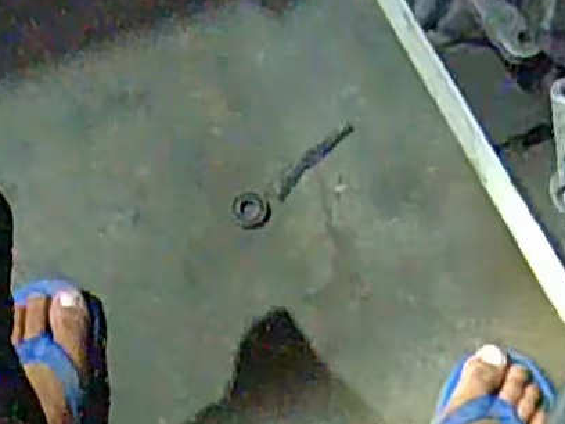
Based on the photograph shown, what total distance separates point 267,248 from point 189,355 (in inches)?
4.53

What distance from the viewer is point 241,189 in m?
0.824

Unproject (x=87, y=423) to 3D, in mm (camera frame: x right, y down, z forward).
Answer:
(-150, 163, 712)

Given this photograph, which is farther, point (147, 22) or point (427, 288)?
point (147, 22)

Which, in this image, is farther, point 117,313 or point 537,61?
point 117,313

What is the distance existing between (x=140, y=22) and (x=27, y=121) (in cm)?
14.6

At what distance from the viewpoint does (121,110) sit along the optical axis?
851 mm

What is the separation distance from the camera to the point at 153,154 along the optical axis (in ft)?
2.737

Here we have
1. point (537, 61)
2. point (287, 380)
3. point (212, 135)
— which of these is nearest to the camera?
point (537, 61)

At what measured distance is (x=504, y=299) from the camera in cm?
78.2

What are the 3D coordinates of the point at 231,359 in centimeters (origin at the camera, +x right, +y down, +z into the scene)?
(-4.1, 12.1, 76.3)

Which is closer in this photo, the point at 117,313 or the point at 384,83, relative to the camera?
the point at 117,313

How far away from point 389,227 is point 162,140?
0.214m

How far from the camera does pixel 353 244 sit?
31.95 inches

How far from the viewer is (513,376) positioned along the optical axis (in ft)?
2.433

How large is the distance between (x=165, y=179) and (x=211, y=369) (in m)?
0.175

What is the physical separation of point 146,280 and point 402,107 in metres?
0.276

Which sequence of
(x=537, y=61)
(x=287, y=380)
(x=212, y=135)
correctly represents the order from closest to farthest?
1. (x=537, y=61)
2. (x=287, y=380)
3. (x=212, y=135)

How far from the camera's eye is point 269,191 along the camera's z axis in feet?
2.701

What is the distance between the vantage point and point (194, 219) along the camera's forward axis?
2.653 ft

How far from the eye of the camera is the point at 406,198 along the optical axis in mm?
825

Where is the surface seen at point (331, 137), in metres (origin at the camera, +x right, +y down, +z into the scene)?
(0.043, -0.064, 0.846)

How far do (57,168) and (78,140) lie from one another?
0.034m
